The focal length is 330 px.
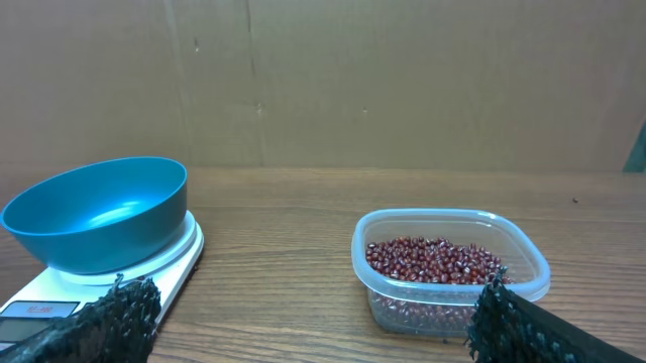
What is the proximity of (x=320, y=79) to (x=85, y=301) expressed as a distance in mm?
448

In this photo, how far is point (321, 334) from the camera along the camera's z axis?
0.30 m

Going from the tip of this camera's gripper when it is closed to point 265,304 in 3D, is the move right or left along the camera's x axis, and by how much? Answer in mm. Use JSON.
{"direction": "left", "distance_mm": 55}

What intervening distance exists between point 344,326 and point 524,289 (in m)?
0.15

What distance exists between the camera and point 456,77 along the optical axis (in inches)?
21.53

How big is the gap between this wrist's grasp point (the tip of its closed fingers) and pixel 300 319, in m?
0.24

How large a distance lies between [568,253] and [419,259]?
0.705 ft

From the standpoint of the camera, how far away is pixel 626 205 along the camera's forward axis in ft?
1.59

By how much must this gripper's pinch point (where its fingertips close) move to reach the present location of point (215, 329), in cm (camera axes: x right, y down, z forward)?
(-9.8, 10.4, 20.9)

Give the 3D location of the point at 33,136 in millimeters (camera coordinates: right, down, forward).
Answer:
(-583, -89, 661)

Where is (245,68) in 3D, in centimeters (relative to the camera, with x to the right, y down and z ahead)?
(-12.9, -19.5, 56.8)

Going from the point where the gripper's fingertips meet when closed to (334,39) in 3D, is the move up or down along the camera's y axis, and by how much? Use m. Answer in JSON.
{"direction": "up", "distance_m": 0.265}

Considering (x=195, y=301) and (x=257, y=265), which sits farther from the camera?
(x=257, y=265)

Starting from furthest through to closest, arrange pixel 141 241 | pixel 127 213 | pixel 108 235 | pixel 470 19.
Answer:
pixel 470 19 > pixel 127 213 > pixel 141 241 > pixel 108 235

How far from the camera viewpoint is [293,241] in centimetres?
42.2

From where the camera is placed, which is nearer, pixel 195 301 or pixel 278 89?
pixel 195 301

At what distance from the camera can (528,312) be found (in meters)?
0.07

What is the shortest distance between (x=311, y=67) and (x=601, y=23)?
1.478 ft

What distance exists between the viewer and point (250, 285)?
1.157ft

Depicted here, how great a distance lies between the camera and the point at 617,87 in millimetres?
535

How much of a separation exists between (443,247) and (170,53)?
53.6cm

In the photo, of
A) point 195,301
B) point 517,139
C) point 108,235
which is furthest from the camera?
point 517,139

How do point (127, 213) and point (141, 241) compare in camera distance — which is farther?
point (127, 213)

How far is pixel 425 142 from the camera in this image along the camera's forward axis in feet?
1.97

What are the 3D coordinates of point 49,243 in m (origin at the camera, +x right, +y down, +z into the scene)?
(-0.228, 0.054, 0.274)

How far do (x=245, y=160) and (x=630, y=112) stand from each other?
0.68 metres

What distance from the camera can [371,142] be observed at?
60.9 cm
